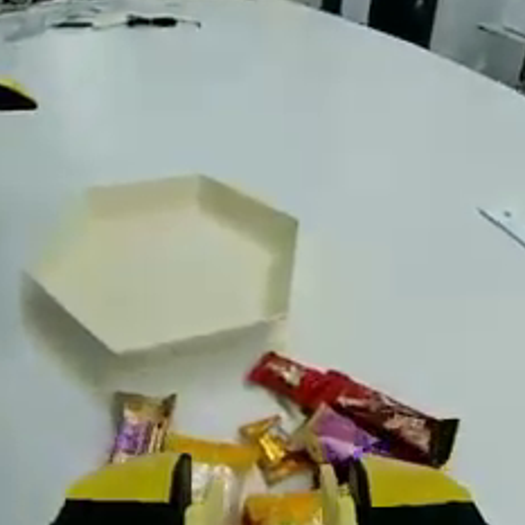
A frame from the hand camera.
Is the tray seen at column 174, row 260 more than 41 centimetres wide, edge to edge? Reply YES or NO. NO
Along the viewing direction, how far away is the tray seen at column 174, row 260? 39.1 centimetres
